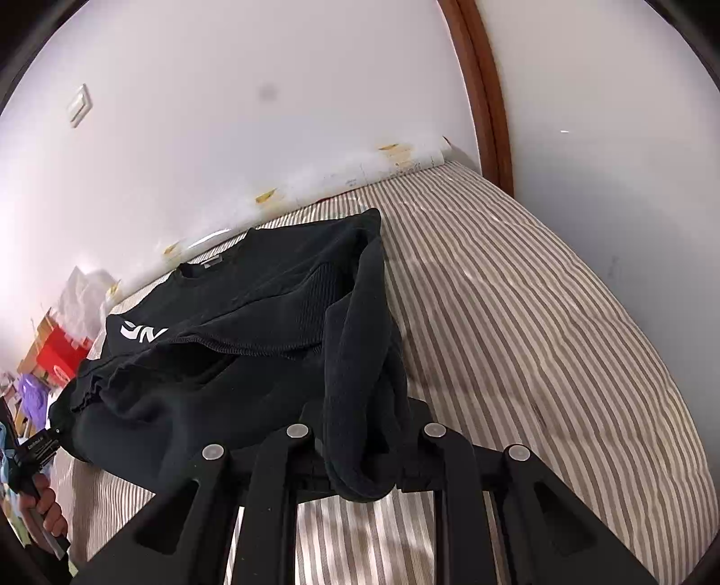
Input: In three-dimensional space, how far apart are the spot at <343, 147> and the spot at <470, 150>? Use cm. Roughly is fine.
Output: 24 centimetres.
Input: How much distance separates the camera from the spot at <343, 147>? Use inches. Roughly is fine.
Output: 17 inches.
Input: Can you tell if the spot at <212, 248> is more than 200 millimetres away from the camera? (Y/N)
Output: Y.
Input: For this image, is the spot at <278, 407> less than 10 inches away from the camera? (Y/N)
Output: Y.
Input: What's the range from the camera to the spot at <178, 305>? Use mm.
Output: 329 millimetres.
